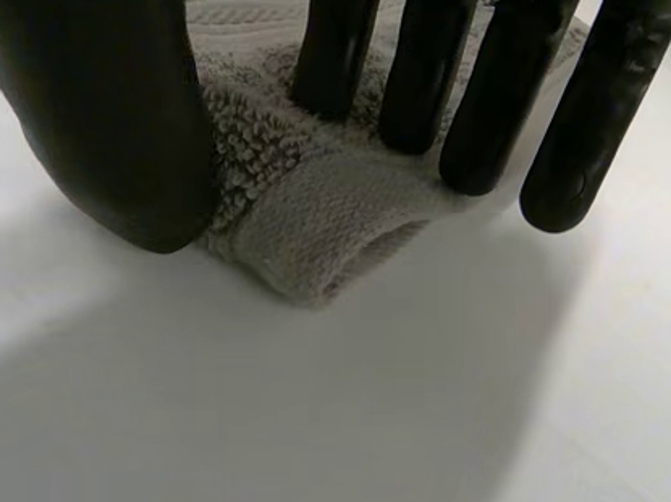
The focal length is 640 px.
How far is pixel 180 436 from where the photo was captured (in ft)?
0.58

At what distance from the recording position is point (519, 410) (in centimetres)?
21.3

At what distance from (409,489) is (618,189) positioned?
0.665 feet

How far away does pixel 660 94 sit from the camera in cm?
41.2

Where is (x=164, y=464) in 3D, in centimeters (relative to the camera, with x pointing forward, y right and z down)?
(17.0, -4.5, 5.6)

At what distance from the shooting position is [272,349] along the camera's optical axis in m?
0.20

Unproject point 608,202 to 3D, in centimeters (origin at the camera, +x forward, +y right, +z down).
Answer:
(30.4, 13.3, -2.4)

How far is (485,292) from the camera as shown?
241 millimetres

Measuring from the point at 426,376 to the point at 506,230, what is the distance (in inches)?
3.38

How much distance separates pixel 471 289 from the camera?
0.786 feet

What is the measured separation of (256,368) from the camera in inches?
7.64

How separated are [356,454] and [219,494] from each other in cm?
4.1

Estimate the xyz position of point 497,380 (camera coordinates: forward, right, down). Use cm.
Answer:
(21.8, 5.6, 4.4)

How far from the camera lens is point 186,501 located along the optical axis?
0.17 metres

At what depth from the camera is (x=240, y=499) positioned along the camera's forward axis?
0.560ft
